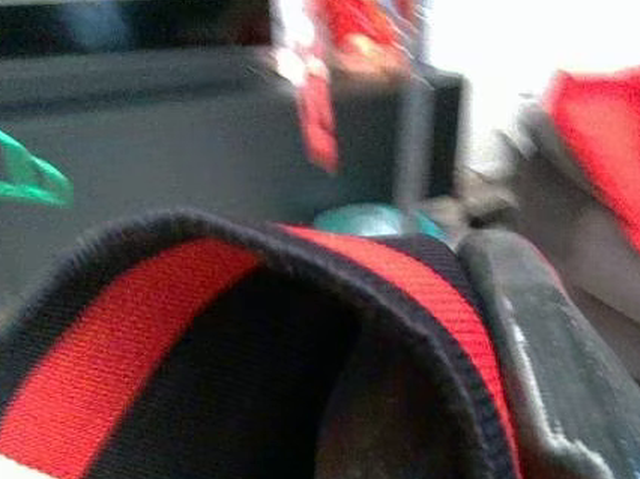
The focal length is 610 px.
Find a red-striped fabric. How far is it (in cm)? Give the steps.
Location: (59, 419)
Edges: (81, 316), (151, 373)
Size in pixels = √((151 − 81)² + (373 − 316)²) = 90 px
Actual size ≈ 1.1 cm
Distance from the camera = focal length × actual size / size in pixels = 610 × 1.1 / 90 = 7.5 cm
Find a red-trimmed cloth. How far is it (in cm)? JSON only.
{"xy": [627, 173], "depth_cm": 100.4}
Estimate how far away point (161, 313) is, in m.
0.072
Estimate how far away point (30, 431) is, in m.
0.071
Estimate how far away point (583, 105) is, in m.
1.042
